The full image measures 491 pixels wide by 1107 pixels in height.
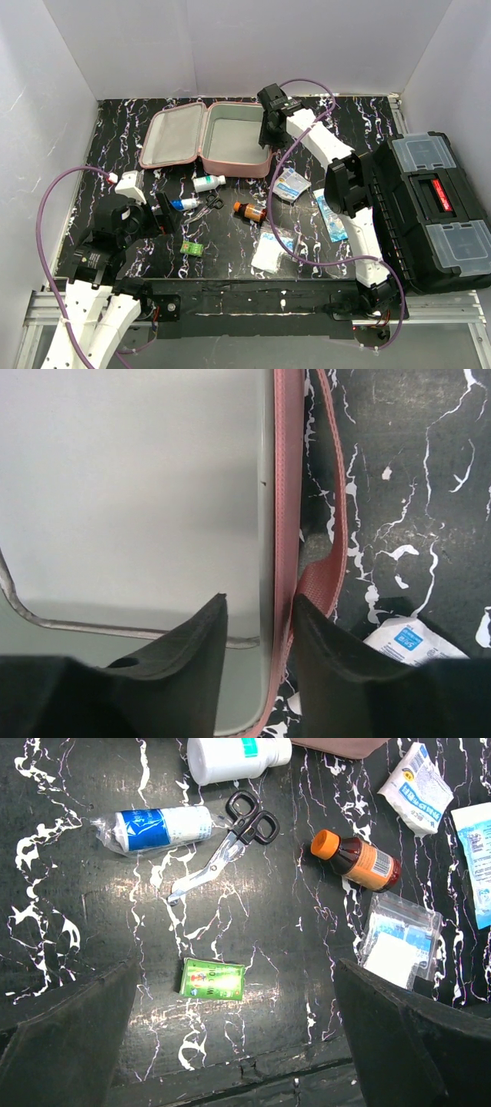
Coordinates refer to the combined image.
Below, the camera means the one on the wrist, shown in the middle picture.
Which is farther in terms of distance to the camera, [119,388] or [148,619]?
[148,619]

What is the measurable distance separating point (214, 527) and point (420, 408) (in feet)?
0.421

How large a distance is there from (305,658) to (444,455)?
0.141m

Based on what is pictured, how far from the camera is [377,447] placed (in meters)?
0.175

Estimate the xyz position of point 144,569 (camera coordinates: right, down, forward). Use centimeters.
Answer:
(-6.8, 1.1, 22.7)

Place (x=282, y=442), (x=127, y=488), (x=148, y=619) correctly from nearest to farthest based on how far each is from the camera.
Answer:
(x=282, y=442) < (x=127, y=488) < (x=148, y=619)

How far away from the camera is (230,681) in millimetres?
194

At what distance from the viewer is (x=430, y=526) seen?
0.185 m

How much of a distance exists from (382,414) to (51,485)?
0.660 feet

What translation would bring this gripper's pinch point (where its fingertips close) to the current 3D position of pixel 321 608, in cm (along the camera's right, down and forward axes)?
(3.6, 0.7, 0.6)

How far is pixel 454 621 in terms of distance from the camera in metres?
0.204

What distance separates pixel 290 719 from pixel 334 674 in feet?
0.767

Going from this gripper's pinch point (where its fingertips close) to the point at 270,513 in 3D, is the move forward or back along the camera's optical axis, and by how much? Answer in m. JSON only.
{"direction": "back", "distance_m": 0.032}

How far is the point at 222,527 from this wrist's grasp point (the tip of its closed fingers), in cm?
6.5

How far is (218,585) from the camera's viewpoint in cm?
22.0

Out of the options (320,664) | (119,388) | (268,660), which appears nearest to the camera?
(320,664)

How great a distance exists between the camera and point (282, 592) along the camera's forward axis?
4.94 inches

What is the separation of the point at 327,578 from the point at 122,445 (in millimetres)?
136

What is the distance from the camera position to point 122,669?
6.7 cm

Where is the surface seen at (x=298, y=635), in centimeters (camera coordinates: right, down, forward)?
(1.9, 2.9, 11.5)

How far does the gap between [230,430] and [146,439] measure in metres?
0.049

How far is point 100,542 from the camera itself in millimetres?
225

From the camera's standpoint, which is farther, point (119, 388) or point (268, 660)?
point (119, 388)

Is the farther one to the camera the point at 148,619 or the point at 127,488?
the point at 148,619

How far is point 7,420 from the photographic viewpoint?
20.5 centimetres

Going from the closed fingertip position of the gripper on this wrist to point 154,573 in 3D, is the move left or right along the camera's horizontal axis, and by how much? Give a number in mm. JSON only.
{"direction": "left", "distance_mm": 61}

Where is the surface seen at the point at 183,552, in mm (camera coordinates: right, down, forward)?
(-39, 0, 216)
